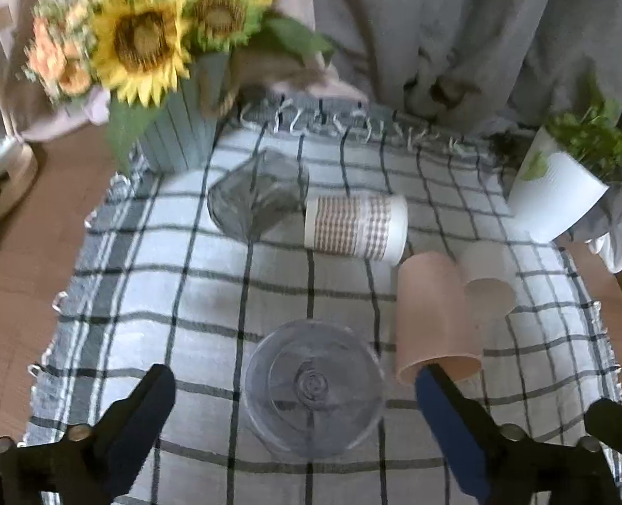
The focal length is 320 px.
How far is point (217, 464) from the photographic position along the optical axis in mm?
189

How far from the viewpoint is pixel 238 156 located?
0.407 metres

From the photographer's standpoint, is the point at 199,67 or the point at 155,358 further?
the point at 199,67

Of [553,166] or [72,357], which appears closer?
[72,357]

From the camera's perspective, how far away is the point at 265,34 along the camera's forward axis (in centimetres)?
30.6

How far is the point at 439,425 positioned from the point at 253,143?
42.4cm

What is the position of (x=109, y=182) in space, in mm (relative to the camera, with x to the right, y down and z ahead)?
(-264, -98, 354)

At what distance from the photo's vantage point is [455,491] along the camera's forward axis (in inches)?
7.58

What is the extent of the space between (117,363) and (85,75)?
0.244 metres

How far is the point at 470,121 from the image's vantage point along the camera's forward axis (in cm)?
45.4

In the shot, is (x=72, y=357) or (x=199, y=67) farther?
(x=199, y=67)

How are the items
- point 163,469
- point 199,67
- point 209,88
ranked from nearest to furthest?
1. point 163,469
2. point 199,67
3. point 209,88

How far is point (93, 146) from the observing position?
406 millimetres

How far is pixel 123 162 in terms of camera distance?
0.807 feet

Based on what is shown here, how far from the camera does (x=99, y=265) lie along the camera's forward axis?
0.894 ft

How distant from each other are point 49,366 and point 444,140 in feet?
2.045

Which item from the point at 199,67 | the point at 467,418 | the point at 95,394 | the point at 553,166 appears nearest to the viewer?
the point at 467,418

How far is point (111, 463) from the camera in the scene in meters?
0.054

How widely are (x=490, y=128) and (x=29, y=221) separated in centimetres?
74.6

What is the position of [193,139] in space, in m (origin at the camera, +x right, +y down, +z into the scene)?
(-0.137, -0.137, 0.344)

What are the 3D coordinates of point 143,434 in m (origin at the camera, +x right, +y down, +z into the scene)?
(-0.050, 0.054, 0.074)

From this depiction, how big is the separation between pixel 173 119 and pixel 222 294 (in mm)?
198

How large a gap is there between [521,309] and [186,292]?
38.0 cm
